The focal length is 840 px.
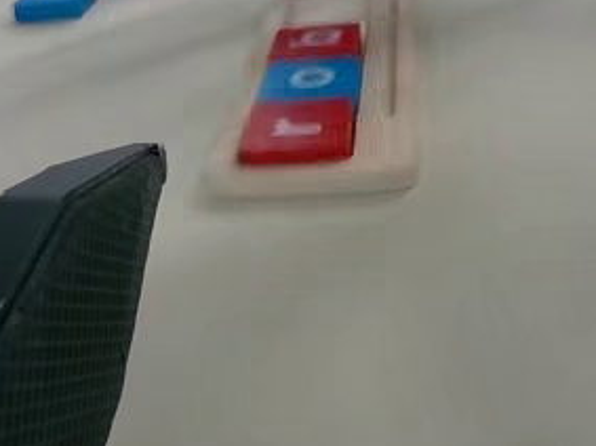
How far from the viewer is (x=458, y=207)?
0.700 feet

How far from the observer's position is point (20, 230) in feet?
0.247

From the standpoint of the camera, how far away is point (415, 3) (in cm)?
33.5

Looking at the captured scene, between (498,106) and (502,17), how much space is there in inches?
2.99

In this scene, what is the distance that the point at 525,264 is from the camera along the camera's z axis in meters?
0.189

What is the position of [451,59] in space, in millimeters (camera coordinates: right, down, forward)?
(55, -58, 289)

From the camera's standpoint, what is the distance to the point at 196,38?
13.14 inches

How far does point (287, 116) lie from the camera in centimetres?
24.9

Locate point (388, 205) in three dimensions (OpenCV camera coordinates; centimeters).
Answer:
(2.4, -0.5, 21.8)

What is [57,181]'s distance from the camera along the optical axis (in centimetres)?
8.6

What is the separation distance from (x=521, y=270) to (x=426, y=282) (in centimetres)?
2.2

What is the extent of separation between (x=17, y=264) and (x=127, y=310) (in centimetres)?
2.4

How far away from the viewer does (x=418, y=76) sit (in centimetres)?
28.0

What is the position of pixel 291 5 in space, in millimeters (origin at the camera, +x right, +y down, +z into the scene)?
(-3, -93, 348)

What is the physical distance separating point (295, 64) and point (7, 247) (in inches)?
8.50

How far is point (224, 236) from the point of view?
0.711 ft

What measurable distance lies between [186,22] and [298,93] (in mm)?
112
